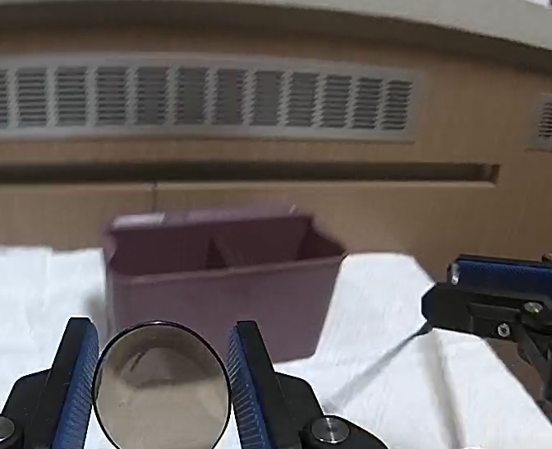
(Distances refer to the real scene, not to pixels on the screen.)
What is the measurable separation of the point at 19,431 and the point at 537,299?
0.18m

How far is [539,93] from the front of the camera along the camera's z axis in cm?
58.8

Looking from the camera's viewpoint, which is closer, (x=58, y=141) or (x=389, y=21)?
(x=58, y=141)

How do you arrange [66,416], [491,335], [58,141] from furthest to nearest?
1. [58,141]
2. [491,335]
3. [66,416]

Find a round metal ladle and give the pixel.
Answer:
(162,395)

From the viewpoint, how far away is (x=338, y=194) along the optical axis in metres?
0.56

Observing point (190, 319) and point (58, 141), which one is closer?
point (190, 319)

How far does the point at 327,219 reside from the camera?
0.57 meters

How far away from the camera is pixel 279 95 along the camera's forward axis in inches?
19.21

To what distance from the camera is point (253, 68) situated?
46.7 cm

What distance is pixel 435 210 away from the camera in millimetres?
614

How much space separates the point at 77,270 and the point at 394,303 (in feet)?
1.09

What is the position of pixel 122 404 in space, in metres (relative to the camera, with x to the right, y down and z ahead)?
(-0.035, 0.044, 0.113)

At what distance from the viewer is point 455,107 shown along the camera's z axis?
1.828ft

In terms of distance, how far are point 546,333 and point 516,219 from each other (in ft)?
1.88

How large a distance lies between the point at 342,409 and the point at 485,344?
7.31 inches

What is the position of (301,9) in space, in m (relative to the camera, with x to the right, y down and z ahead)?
(0.031, -0.203, 0.454)

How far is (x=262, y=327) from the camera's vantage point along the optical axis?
39.7 cm
